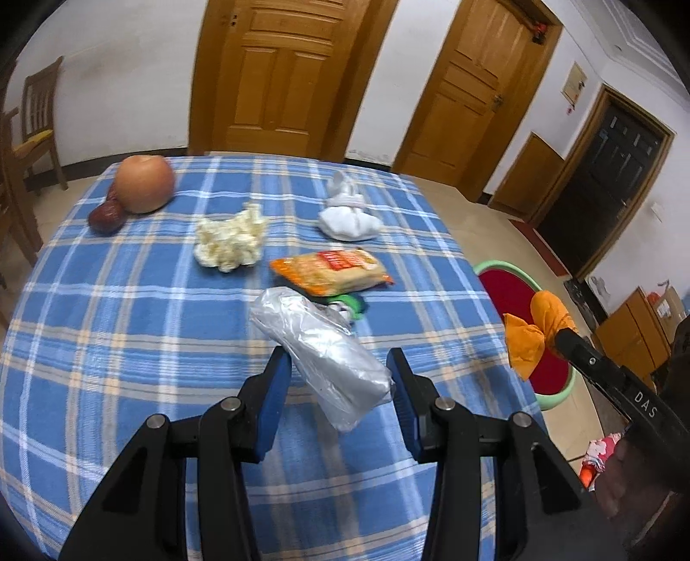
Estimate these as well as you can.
Estimate the camera's range to pixel [556, 192]. (Unit: centimeters) Digits only.
199.6
what is distance of the round brownish fruit seen at [144, 184] to the camera
(Unit: centimeters) Digits only.
20.0
For this image, determine the depth of the orange snack packet seen at [332, 269]. (Unit: centimeters) Digits only.
20.2
Quick one: depth of the blue plaid tablecloth seen at [129, 324]? (Unit: centimeters) Digits only.
15.4
camera to pixel [132, 254] longer than camera to pixel [466, 117]? (Y/N)
N.
Estimate the camera's range to pixel [122, 251]. (Unit: centimeters) Digits only.
19.2
